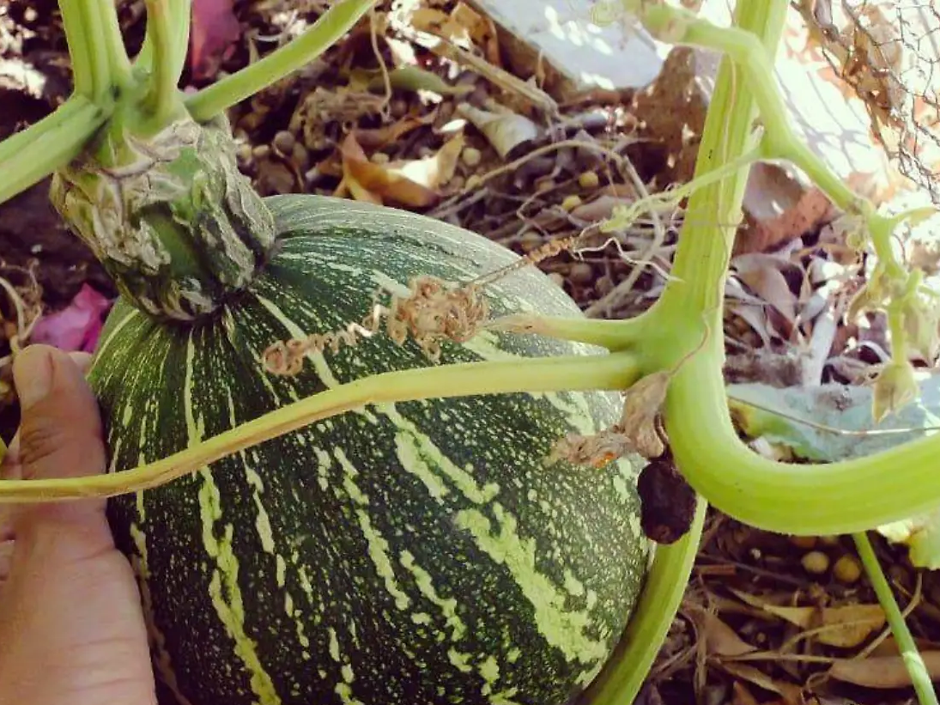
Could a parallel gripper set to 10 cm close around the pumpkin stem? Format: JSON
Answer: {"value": true}
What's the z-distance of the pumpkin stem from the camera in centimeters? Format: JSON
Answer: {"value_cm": 46.8}
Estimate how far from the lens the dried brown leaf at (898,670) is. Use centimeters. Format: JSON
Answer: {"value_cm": 60.2}
